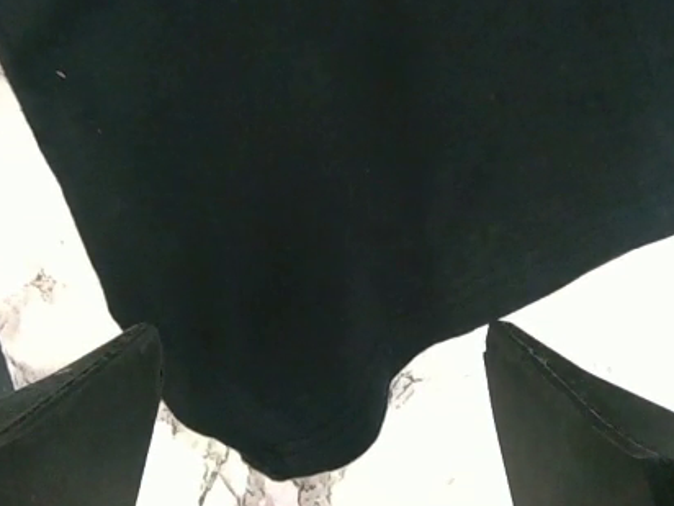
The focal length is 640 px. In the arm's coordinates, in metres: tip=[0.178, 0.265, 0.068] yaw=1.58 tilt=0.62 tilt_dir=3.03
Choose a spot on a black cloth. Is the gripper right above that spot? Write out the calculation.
Black cloth: at (349, 102)
Where the gripper would land: (314, 282)
Gap right in the image ~ 0.010 m
Gap up in the image ~ 0.052 m
Image right, in the arm's axes = (cos(yaw), sin(yaw)) = (cos(1.58), sin(1.58)) = (-0.009, 1.000)
Image up, in the arm's axes = (-sin(yaw), cos(yaw)) = (-1.000, -0.009)
Move = gap right * image right + gap up * image up = 0.010 * (-0.009, 1.000) + 0.052 * (-1.000, -0.009) = (-0.052, 0.010) m
Target = tip + move = (0.178, 0.265) + (-0.052, 0.010) = (0.126, 0.275) m
Length of the move = sqrt((-0.052)**2 + 0.010**2) = 0.053 m
Lined up (within 0.02 m)? 0.053 >= 0.02, so no
